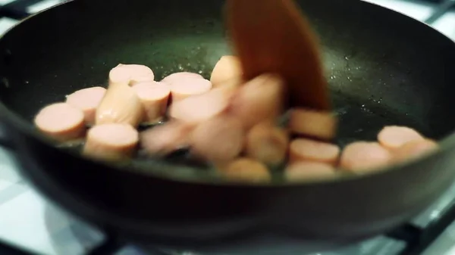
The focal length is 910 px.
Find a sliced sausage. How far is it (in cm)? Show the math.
Position in the image: (202, 105)
Edge pixels: (169, 116), (233, 94)
Span in pixels = √((233 − 169)² + (116 − 94)²) = 68 px
Real span ≈ 2.8 cm
Distance = focal length × real span ÷ span in pixels = 910 × 2.8 ÷ 68 = 37.5 cm
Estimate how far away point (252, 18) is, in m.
0.381
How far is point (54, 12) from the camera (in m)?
0.407
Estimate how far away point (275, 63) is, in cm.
38.2
